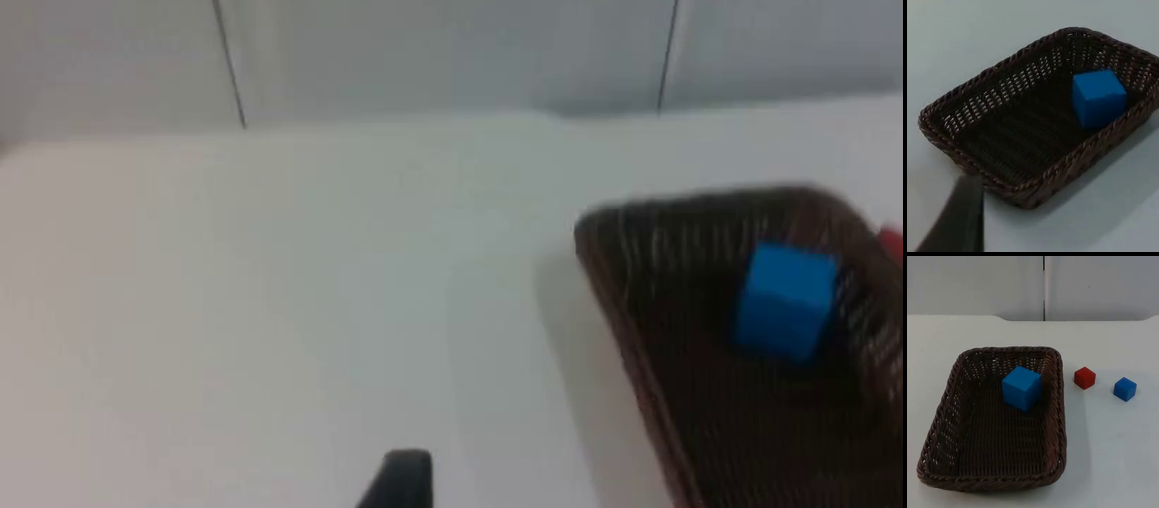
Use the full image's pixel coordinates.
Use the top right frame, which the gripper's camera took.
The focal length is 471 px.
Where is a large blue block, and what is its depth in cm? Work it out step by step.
Pixel: (1099, 98)
Endpoints: (1072, 103), (1127, 95)
Apparent size = sqrt((1127 - 1072)^2 + (103 - 95)^2) = 56 px
Real size: about 7.1 cm
Distance = focal length * real size / apparent size = 471 * 7.1 / 56 = 59.7 cm
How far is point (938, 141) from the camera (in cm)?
52.6
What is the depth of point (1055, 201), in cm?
52.8
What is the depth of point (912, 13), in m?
0.91
